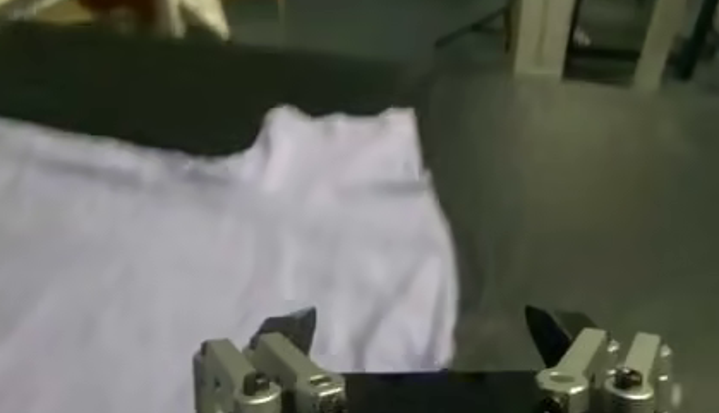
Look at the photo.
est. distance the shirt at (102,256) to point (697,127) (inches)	20.9
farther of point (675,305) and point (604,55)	point (604,55)
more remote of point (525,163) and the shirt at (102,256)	point (525,163)
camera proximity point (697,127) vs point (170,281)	point (170,281)
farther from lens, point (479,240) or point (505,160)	point (505,160)
